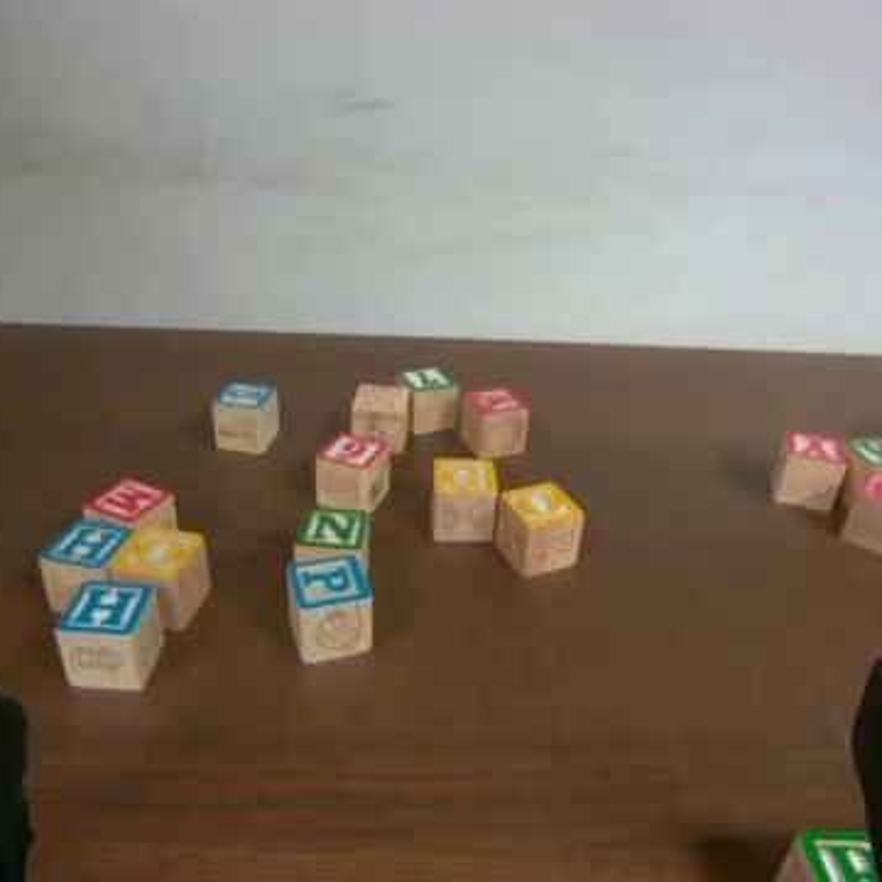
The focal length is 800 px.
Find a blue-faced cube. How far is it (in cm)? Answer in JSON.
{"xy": [106, 628], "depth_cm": 29.9}
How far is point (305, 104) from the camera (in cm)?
54.1
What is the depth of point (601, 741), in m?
0.300
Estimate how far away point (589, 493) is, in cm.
44.5
